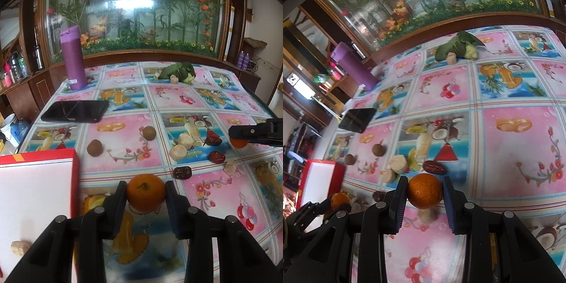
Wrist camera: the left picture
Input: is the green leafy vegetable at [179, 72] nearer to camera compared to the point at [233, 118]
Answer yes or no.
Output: no
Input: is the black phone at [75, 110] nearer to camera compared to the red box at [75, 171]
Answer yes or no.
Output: no
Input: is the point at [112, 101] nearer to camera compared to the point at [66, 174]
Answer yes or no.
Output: no
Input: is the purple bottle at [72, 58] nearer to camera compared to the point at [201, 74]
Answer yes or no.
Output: yes
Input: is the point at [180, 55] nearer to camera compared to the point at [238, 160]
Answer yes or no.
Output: no
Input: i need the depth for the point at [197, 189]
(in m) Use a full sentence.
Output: The depth of the point at [197, 189] is 0.166 m.
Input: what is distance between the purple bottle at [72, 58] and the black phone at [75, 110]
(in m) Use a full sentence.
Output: The straight-line distance between the purple bottle at [72, 58] and the black phone at [75, 110] is 0.197 m.
